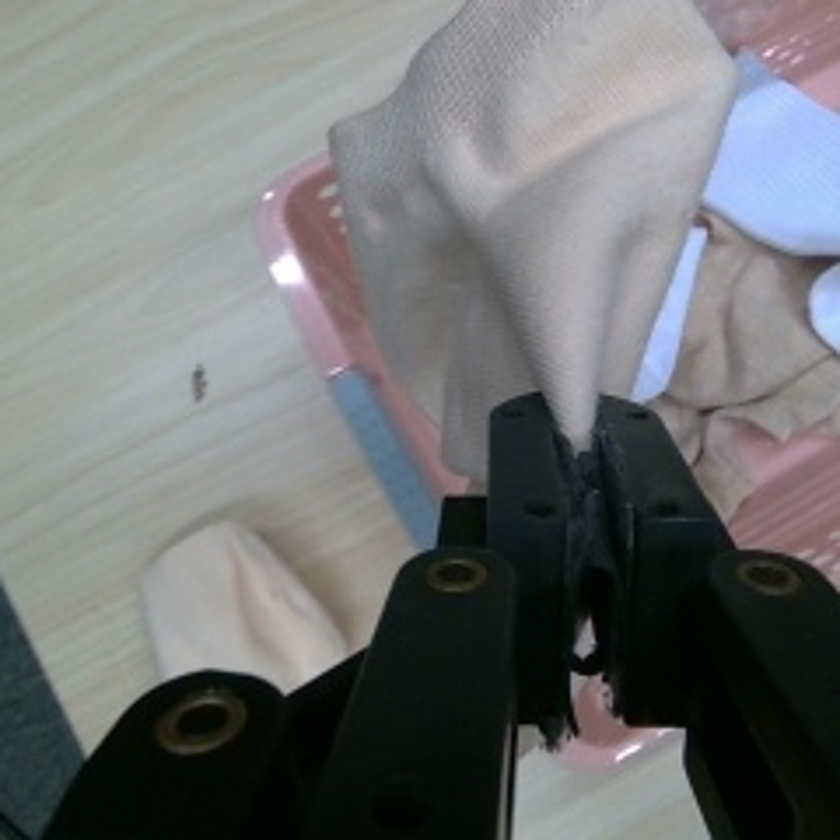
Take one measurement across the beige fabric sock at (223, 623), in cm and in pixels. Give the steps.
Physical span ≈ 6.1 cm
Opposite edges: (157, 663), (295, 580)
Span in the image = √((295 − 157)² + (663 − 580)²) = 161 px
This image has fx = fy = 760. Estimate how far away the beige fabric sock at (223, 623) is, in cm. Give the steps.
Distance from the camera = focal length × physical span ÷ span in the image = 760 × 6.1 ÷ 161 = 28.8 cm
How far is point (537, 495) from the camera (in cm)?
8.5
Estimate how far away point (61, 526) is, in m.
0.318
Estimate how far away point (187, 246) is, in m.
0.327
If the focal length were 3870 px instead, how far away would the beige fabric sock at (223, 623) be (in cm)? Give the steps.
Distance from the camera = focal length × physical span ÷ span in the image = 3870 × 6.1 ÷ 161 = 146.6 cm
